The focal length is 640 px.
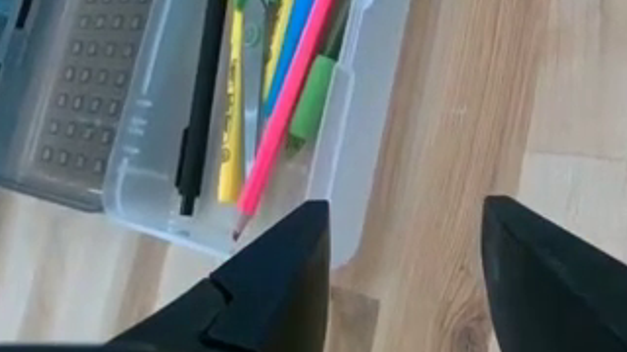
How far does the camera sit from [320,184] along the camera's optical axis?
0.222 meters

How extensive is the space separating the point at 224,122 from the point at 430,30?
0.351ft

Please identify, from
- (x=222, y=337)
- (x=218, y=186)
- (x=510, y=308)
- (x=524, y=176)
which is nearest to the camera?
(x=222, y=337)

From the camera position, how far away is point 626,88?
0.601 ft

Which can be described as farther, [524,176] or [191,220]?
[191,220]

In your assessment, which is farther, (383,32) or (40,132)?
(40,132)

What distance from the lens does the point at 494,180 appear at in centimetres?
20.8

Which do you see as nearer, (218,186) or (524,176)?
(524,176)

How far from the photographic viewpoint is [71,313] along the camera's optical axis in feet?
1.211

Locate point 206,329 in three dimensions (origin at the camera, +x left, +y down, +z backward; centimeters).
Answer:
(1.0, 1.5, -6.5)

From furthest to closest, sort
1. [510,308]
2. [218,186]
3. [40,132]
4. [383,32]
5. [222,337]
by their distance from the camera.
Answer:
[40,132] → [218,186] → [383,32] → [510,308] → [222,337]

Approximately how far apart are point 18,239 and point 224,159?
223 mm

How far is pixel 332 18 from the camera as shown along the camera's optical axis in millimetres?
255

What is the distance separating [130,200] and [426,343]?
15.6cm

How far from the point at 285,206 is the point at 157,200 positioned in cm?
7.5

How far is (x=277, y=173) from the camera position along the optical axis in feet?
0.888

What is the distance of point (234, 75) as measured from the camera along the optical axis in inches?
11.29

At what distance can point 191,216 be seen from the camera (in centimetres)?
29.8

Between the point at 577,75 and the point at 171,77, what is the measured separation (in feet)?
0.632

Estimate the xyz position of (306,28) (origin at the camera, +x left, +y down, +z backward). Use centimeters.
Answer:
(0.2, -6.0, -25.4)

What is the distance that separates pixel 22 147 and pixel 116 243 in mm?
95

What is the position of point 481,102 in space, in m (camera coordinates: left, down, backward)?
(-0.058, -0.026, -0.216)

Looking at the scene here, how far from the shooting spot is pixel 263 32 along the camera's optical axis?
0.275 metres
